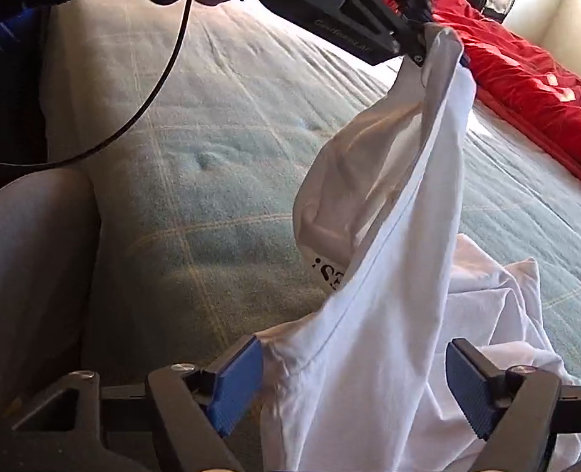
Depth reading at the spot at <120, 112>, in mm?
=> roughly 493 millimetres
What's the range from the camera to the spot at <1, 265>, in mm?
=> roughly 357 millimetres
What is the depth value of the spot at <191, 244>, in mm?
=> roughly 368 millimetres
